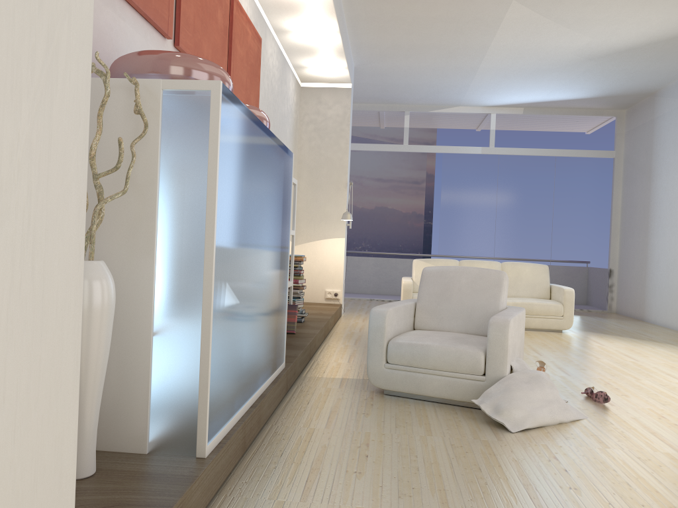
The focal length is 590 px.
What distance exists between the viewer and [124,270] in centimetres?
219

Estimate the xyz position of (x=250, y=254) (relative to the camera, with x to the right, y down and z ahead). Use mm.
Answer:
(-413, 5, 2742)

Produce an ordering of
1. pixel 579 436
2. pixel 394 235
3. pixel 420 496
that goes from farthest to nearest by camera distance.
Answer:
pixel 394 235 > pixel 579 436 > pixel 420 496

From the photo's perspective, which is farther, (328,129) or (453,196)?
(453,196)

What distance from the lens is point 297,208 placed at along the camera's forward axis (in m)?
8.24

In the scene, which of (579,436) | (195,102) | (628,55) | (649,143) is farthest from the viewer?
(649,143)

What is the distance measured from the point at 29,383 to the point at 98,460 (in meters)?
1.25

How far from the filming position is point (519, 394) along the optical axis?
336cm

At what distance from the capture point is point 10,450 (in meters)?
0.97

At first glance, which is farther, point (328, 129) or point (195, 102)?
point (328, 129)

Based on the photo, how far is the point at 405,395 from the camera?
3.83 metres

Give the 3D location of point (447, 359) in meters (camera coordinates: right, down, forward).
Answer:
(0.68, 0.66, 3.67)

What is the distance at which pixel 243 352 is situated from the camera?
2698 millimetres

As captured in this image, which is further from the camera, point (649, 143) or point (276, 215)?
point (649, 143)

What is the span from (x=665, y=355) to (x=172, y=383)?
5513 mm

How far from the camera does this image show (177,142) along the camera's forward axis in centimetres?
217

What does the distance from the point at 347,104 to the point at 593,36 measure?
3184 mm

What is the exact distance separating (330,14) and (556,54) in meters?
3.47

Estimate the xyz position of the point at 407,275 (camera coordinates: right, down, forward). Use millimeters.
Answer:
(1378, 433, 11803)

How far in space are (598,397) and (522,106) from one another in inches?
296

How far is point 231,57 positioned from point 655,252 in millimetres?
7289

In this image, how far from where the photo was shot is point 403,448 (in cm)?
285

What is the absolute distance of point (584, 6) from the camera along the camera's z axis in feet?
20.1
